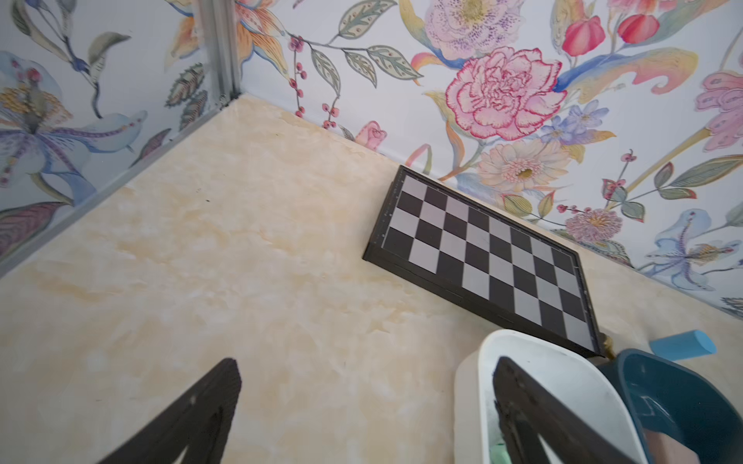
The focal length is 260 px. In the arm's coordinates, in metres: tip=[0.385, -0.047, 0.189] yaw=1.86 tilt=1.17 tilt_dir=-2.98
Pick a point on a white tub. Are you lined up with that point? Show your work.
White tub: pixel (566, 374)
Going straight down, the gripper lands at: (309, 418)
Gap right in the image ≈ 0.259 m
Gap up in the image ≈ 0.038 m
Image right, in the arm's axes = (cos(yaw), sin(yaw)) = (cos(1.86), sin(1.86)) = (-0.285, 0.958)
Image up, in the arm's axes = (-sin(yaw), cos(yaw)) = (-0.958, -0.285)
Move = gap right * image right + gap up * image up = 0.259 * (-0.285, 0.958) + 0.038 * (-0.958, -0.285) = (-0.110, 0.237) m
Target = tip + move = (0.385, -0.047) + (-0.110, 0.237) = (0.275, 0.190) m
Length of the move = sqrt((-0.110)^2 + 0.237^2) = 0.261 m
Lined up (within 0.02 m)? 0.261 >= 0.02, so no
